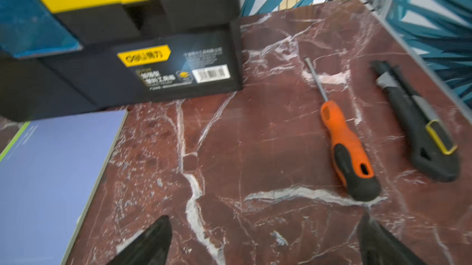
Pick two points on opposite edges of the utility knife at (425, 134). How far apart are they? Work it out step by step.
Actual size ≈ 13.8 cm
Edge pixels: (396, 66), (446, 182)
Apparent size = √((446 − 396)² + (182 − 66)²) = 126 px
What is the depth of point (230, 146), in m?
0.218
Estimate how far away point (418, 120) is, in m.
0.191
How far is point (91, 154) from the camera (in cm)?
22.6
